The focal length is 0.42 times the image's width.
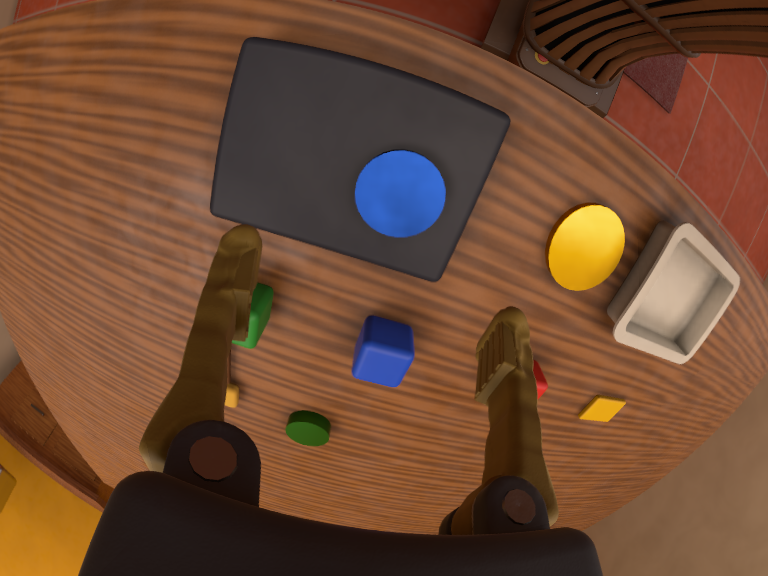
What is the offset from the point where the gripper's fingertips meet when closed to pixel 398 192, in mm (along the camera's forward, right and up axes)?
(99, 13, 73)

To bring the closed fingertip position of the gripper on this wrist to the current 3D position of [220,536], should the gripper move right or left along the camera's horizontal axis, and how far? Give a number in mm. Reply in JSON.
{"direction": "left", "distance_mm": 18}

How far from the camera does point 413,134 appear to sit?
0.723 ft

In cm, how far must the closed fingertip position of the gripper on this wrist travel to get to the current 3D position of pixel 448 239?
14.5

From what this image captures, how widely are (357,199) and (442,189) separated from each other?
0.064 m

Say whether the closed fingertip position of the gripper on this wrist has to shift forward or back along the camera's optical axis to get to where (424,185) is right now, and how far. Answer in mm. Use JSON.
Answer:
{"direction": "forward", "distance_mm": 95}

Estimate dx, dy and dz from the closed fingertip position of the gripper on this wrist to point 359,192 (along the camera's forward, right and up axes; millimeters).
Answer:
(99, -16, 74)

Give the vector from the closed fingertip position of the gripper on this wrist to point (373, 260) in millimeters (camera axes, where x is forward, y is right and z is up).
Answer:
(140, -7, 26)

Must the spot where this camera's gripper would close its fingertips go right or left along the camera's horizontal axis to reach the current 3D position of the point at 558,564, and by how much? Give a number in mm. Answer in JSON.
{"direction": "right", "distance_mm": 32}

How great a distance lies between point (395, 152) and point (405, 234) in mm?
65

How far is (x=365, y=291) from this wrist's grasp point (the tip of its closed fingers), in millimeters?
204

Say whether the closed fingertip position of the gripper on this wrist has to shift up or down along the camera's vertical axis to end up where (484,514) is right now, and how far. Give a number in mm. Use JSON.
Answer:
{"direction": "down", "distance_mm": 45}

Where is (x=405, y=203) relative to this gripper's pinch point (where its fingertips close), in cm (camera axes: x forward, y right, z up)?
(10.3, 1.8, 6.6)

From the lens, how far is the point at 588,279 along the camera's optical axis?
0.313m

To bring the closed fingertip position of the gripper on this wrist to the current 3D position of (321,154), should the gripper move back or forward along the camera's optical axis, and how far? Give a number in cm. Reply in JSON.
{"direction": "forward", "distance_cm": 9.4}

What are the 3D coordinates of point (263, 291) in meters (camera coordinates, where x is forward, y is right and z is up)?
(0.320, -0.125, -0.004)

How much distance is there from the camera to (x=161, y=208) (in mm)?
291

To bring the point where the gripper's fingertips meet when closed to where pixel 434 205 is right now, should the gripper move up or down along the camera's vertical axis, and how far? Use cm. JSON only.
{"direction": "up", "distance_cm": 6.5}

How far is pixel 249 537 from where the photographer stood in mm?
30

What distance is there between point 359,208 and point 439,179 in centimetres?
6.4
